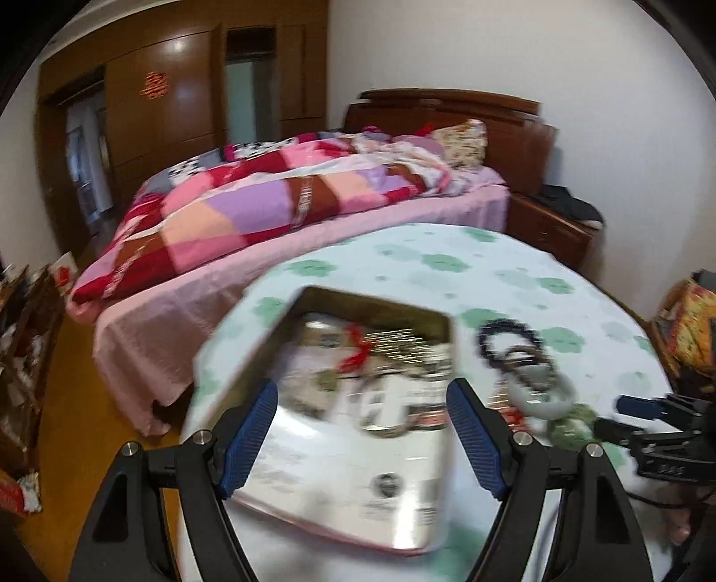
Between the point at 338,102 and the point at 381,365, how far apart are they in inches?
135.89

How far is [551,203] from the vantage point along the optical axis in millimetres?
1156

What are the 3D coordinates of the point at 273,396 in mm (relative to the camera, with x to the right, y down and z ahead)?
(-36, 36, 106)

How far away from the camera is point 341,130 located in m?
2.40

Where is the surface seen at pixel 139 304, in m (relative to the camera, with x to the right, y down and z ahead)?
(-0.567, -0.012, 0.539)

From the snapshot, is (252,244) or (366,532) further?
(252,244)

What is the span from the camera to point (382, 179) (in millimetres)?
1030

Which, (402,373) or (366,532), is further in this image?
(402,373)

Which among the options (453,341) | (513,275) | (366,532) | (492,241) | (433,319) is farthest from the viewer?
(492,241)

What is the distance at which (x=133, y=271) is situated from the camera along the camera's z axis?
0.54 meters

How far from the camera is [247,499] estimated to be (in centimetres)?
13.6

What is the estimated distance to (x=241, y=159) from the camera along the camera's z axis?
150.8 centimetres

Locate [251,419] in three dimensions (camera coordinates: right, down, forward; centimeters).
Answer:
(-3.7, 3.7, 8.3)

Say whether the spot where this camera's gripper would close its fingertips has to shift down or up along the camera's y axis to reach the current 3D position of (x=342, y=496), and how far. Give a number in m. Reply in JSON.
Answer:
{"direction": "down", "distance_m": 0.089}

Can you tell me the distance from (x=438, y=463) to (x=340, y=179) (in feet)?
3.16

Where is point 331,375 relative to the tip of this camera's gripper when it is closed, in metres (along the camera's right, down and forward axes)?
(-0.025, 0.023, 0.104)

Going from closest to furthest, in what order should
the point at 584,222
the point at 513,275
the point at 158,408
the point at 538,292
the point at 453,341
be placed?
the point at 453,341, the point at 538,292, the point at 513,275, the point at 158,408, the point at 584,222

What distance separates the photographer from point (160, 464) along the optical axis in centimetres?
5.6

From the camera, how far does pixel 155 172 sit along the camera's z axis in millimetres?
2024

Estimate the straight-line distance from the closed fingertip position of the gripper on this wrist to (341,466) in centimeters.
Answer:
8.6

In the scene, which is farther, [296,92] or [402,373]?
[296,92]

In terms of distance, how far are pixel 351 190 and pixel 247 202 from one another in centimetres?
37.1

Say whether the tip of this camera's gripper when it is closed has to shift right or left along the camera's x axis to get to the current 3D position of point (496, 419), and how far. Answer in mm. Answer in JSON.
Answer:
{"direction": "right", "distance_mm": 46}

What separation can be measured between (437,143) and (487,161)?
325mm

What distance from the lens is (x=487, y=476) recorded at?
6.5 cm

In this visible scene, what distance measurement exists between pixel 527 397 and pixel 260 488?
8.33 inches

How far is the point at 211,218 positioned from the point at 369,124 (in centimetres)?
204.6
